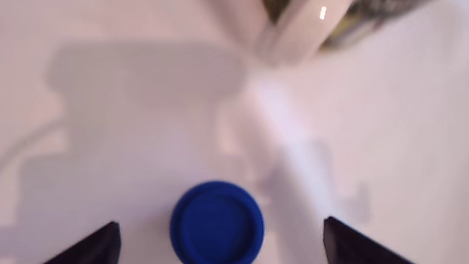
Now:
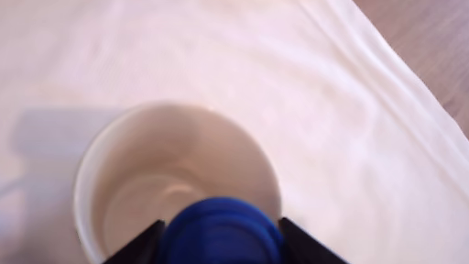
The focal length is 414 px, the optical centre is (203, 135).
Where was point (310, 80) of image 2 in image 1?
out of view
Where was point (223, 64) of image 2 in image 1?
out of view
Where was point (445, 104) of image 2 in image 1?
out of view
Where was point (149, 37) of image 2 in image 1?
out of view
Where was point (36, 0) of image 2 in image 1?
out of view
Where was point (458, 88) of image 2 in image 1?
out of view
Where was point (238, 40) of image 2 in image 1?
out of view
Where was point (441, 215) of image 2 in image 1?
out of view
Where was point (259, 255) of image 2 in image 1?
moved
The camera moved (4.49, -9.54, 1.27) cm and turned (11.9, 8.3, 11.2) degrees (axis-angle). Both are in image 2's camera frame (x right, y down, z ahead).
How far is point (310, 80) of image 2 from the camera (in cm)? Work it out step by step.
Match in image 1: out of view, so can't triangulate
Estimated depth ≈ 35.0 cm
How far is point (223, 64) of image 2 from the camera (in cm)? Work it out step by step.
Match in image 1: out of view, so can't triangulate
Estimated depth ≈ 33.4 cm
